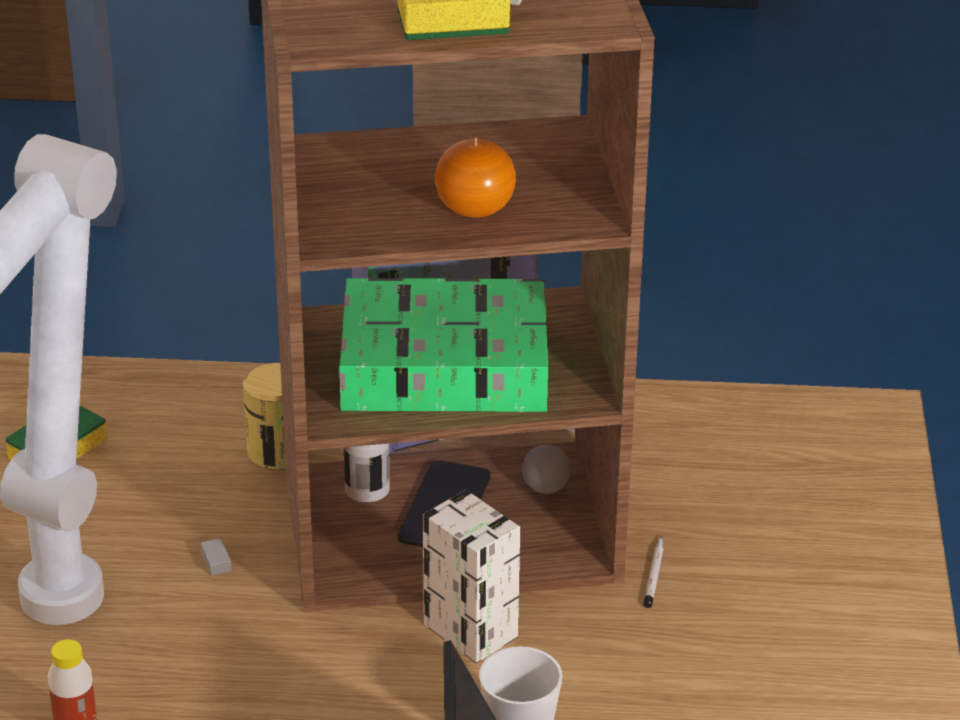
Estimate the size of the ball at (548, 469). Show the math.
True span ≈ 5.6 cm
Edges: (522, 469), (570, 469)
Span in the image = 570 - 522 = 48 px
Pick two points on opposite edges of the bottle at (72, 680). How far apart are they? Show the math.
True span ≈ 4.3 cm
Edges: (48, 683), (91, 678)
Span in the image = √((91 - 48)² + (683 - 678)²) = 43 px
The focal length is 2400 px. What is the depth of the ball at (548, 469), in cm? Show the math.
Distance from the camera = focal length × true span / span in the image = 2400 × 5.6 / 48 = 280.0 cm
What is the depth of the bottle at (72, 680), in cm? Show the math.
Distance from the camera = focal length × true span / span in the image = 2400 × 4.3 / 43 = 240.0 cm
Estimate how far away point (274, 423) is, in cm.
281.8
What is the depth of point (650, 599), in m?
2.67
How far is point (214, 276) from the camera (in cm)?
449.7
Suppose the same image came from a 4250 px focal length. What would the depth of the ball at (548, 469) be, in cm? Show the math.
Distance from the camera = focal length × true span / span in the image = 4250 × 5.6 / 48 = 495.8 cm
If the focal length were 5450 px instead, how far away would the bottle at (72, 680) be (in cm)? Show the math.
Distance from the camera = focal length × true span / span in the image = 5450 × 4.3 / 43 = 545.0 cm
